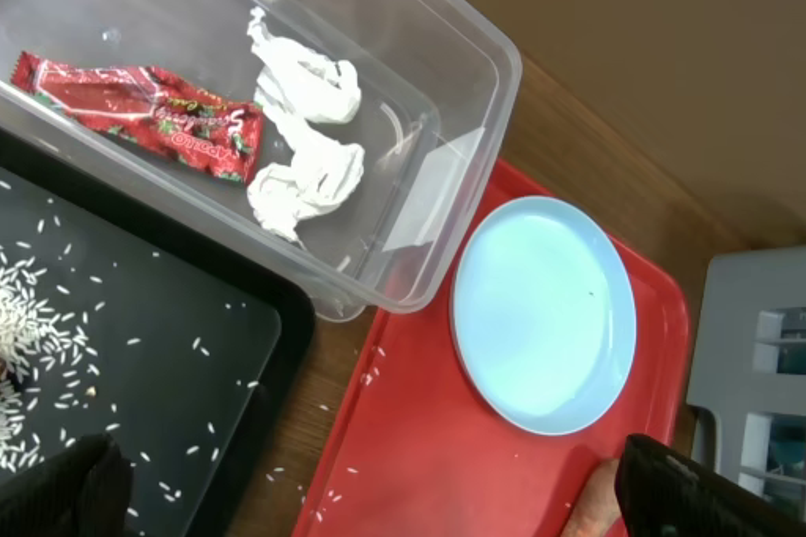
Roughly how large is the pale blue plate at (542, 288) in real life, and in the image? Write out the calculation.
Real size: about 18.6 cm
Edge pixels: (543, 197), (543, 433)
Apparent size = 433 - 197 = 236 px
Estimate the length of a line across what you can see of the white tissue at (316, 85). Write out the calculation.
Real size: about 7.5 cm
Edge pixels: (252, 47), (356, 109)
Apparent size = sqrt((356 - 252)^2 + (109 - 47)^2) = 121 px
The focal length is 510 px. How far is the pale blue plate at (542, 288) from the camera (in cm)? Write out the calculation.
Depth = focal length * real size / apparent size = 510 * 18.6 / 236 = 40.2 cm
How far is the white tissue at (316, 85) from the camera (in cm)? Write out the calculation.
Depth = focal length * real size / apparent size = 510 * 7.5 / 121 = 31.6 cm
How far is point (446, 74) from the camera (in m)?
0.346
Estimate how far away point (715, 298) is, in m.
0.499
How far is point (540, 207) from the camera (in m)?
0.417
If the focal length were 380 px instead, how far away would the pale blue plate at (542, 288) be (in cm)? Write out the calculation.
Depth = focal length * real size / apparent size = 380 * 18.6 / 236 = 29.9 cm
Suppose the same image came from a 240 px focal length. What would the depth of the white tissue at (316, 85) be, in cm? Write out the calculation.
Depth = focal length * real size / apparent size = 240 * 7.5 / 121 = 14.9 cm
